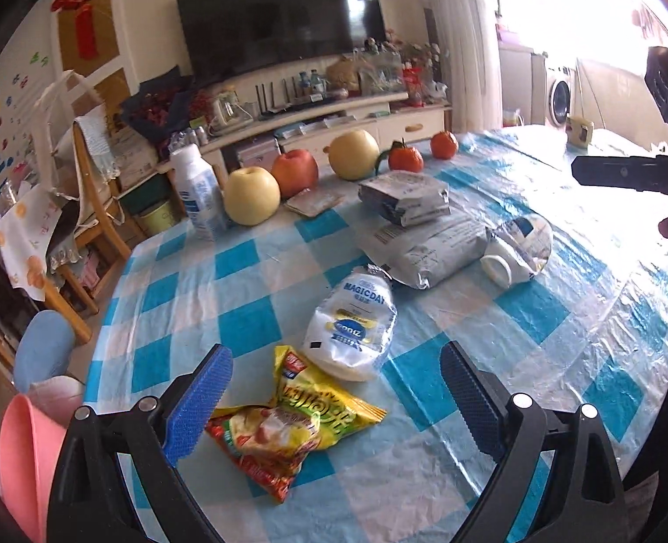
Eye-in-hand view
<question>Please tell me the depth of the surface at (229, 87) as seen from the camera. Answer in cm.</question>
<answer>Maybe 118.2 centimeters.</answer>
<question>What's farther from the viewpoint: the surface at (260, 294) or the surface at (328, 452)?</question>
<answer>The surface at (260, 294), it's more distant.</answer>
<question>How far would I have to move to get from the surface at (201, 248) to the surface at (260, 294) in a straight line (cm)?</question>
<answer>It's about 15.8 centimeters.</answer>
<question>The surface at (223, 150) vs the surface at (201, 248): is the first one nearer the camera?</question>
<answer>nope</answer>
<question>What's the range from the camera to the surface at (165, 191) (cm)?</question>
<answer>The surface at (165, 191) sits about 119.7 centimeters away.</answer>
